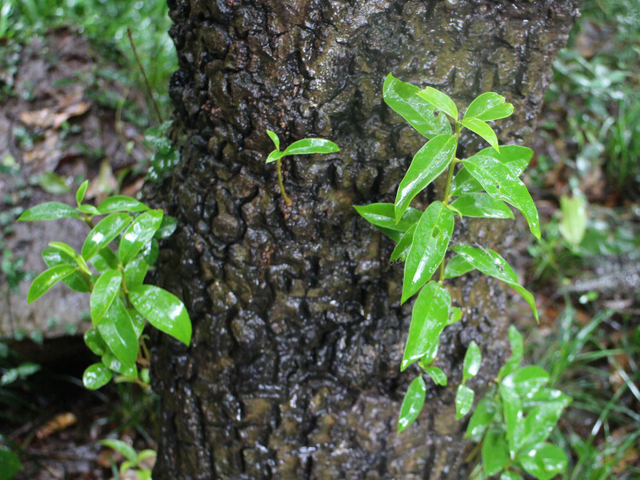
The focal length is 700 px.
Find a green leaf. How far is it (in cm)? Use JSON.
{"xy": [427, 248], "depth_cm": 49.6}
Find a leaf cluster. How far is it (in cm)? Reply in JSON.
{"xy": [438, 221], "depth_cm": 50.5}
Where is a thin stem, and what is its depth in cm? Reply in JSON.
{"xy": [144, 76], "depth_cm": 73.7}
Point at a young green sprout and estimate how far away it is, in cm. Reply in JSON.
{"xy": [297, 150], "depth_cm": 51.6}
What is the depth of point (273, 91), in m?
0.542
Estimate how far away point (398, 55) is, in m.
0.539
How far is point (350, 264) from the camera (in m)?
0.601
